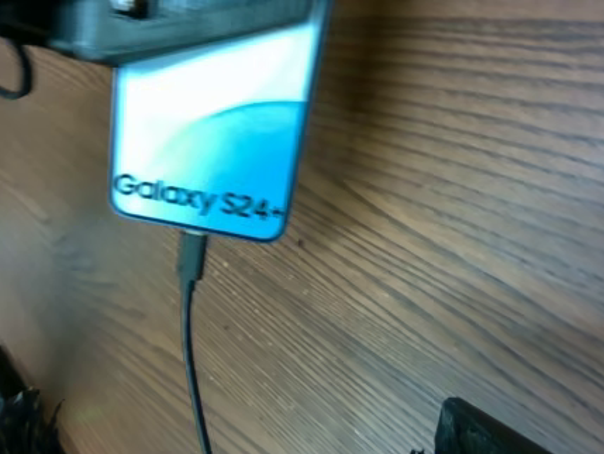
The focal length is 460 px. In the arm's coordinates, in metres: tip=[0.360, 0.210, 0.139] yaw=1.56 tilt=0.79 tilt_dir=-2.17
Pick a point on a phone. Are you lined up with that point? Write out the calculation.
Phone: pixel (211, 100)
Where the gripper would land, going straight down: (457, 323)
Gap right in the picture ~ -0.060 m
Gap up in the picture ~ 0.088 m
Picture right, in the arm's axes = (cos(yaw), sin(yaw)) = (cos(1.56), sin(1.56)) = (0.011, 1.000)
Picture up, in the arm's axes = (-sin(yaw), cos(yaw)) = (-1.000, 0.011)
Move = gap right * picture right + gap up * picture up = -0.060 * (0.011, 1.000) + 0.088 * (-1.000, 0.011) = (-0.089, -0.059) m
Target = tip + move = (0.360, 0.210) + (-0.089, -0.059) = (0.271, 0.151) m
Distance to move = sqrt((-0.089)**2 + (-0.059)**2) = 0.107 m
Lined up (within 0.02 m)? 0.107 >= 0.02, so no
